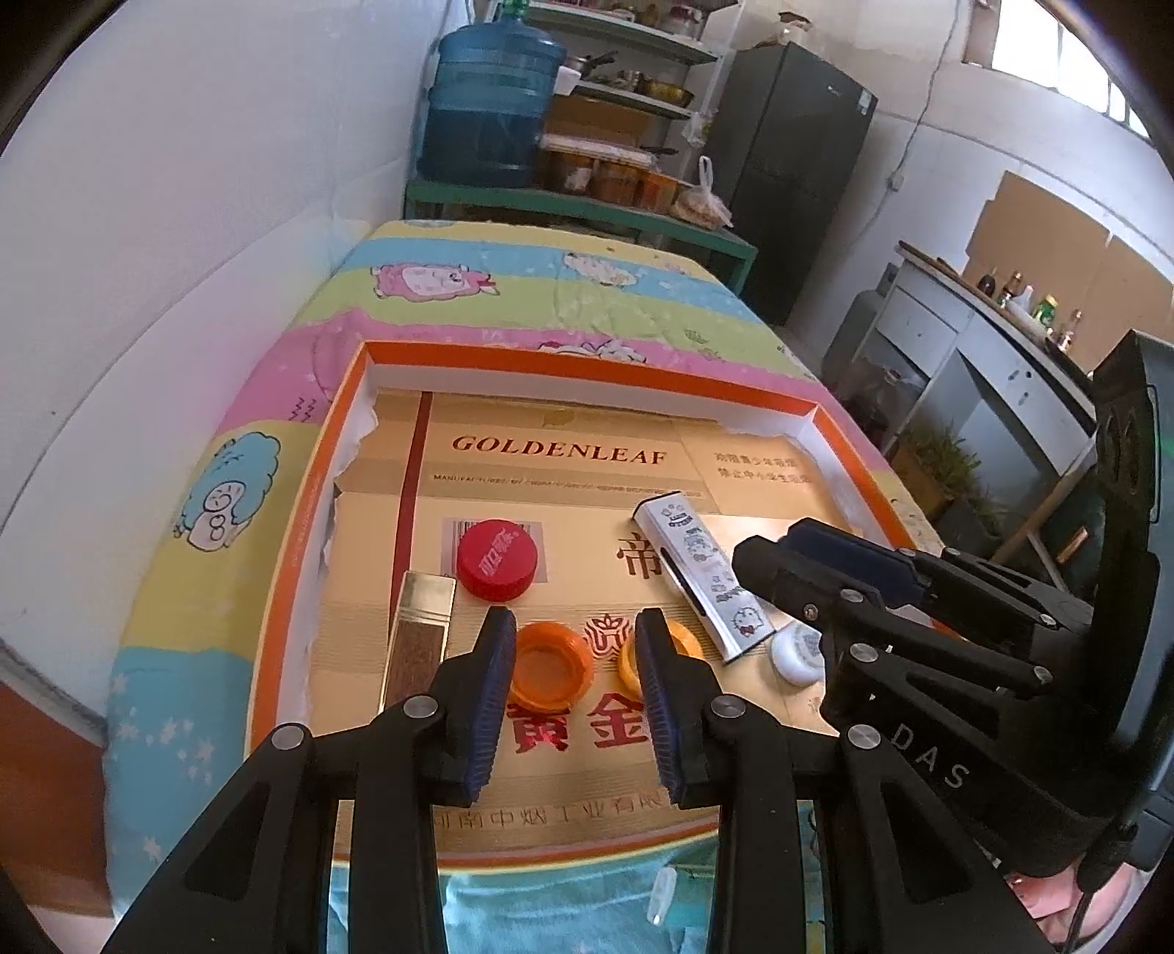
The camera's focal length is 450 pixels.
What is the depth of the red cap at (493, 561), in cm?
16.1
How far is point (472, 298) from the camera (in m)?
0.352
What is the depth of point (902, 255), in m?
0.979
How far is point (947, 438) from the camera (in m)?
1.118
